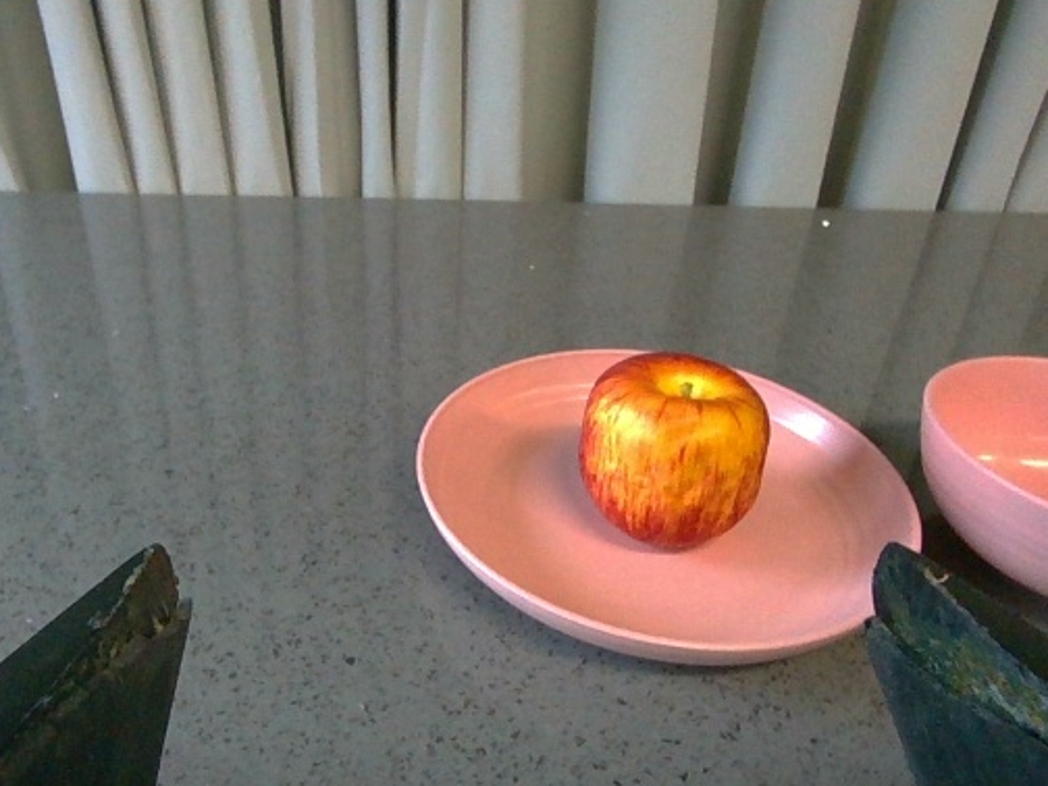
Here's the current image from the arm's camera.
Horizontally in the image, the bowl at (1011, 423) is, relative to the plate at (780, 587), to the right.
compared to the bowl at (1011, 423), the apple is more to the left in this shot.
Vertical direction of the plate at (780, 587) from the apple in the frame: down
